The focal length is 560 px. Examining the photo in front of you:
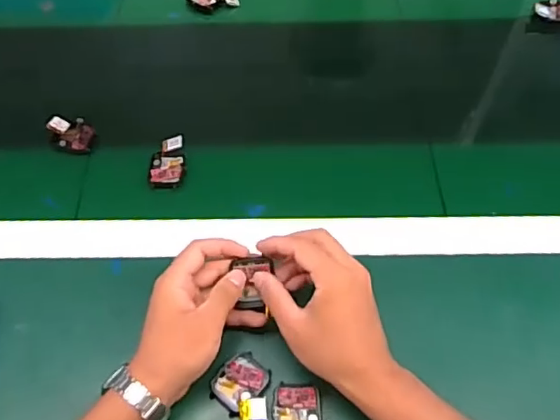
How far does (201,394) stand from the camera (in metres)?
0.456

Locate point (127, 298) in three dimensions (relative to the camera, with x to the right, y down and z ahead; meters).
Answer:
(-0.138, 0.080, 0.498)

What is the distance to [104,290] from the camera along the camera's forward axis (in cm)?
50.3

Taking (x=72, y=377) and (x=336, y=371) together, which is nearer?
(x=336, y=371)

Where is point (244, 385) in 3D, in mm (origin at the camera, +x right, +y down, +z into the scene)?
(-29, 144, 456)

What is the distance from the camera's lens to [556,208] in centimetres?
56.7

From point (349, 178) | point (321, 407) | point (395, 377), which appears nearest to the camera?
point (395, 377)

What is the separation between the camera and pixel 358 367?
0.406m

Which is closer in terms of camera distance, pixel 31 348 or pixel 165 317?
pixel 165 317

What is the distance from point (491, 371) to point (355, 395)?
0.478 ft

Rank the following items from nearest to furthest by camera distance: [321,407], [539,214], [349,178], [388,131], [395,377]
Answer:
[395,377] < [321,407] < [539,214] < [349,178] < [388,131]

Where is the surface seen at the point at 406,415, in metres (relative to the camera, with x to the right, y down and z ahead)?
(0.088, 0.143, 0.394)

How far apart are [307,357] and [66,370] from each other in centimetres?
21.3

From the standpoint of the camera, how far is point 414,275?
0.520m

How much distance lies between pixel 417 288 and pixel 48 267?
1.133ft

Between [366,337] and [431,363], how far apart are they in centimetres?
10.0

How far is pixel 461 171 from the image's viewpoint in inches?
23.57

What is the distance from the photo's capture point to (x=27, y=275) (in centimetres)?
51.8

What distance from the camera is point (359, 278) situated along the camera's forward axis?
41.8 centimetres

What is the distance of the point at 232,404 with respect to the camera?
1.460ft

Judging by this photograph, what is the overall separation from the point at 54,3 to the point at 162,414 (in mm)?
577

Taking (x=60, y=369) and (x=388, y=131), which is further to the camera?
(x=388, y=131)

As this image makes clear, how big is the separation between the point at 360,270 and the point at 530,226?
0.743 feet
